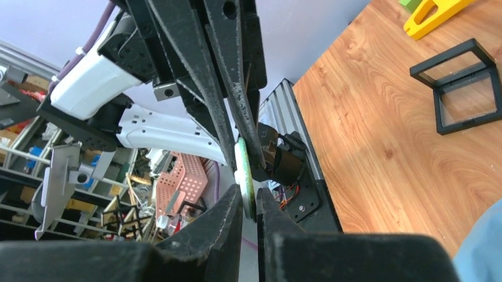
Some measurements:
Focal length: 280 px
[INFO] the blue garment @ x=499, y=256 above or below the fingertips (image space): below
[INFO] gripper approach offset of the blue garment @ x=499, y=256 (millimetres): 7
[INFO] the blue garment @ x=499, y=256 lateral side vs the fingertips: right
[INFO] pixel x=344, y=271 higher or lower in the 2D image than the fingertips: lower
